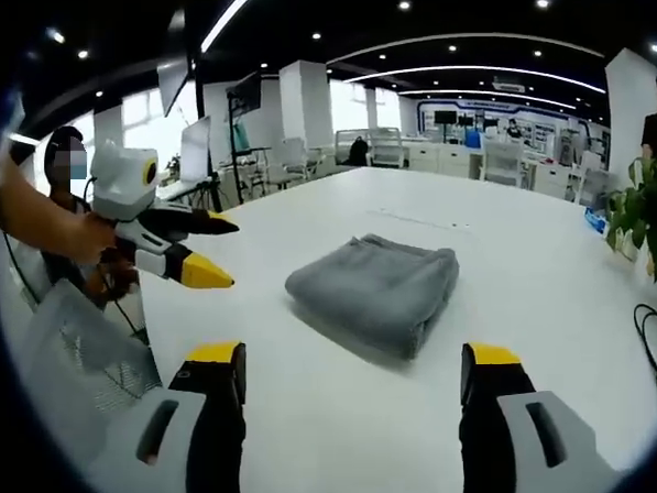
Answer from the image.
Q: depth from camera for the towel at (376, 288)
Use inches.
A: 10 in
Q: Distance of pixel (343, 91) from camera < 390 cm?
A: No
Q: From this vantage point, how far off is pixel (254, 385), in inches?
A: 8 in
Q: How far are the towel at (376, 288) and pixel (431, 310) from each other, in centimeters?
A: 7 cm
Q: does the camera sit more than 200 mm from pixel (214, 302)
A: Yes
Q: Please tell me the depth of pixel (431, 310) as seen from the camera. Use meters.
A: 0.22 m
